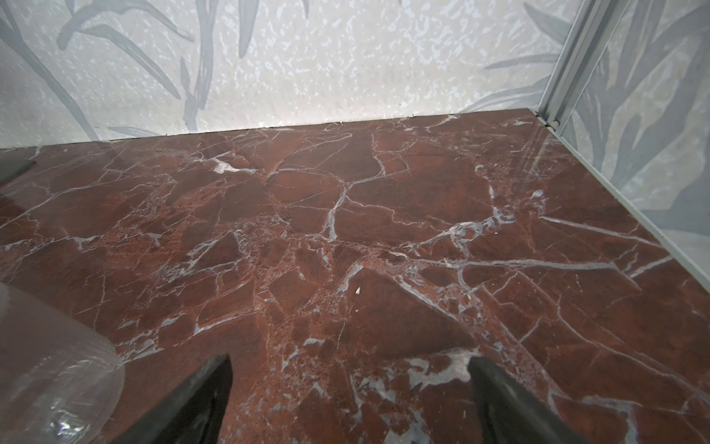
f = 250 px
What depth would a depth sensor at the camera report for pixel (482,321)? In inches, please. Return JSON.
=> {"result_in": 7.0}
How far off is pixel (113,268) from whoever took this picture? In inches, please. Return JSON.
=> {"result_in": 9.6}
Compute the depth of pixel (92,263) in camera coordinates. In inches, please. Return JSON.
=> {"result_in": 9.8}
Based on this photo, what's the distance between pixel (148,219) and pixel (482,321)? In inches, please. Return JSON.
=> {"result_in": 13.7}
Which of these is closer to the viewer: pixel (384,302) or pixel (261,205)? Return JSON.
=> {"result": "pixel (384,302)"}
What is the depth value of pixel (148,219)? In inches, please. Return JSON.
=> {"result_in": 11.2}
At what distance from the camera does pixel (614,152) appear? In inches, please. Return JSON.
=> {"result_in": 12.4}
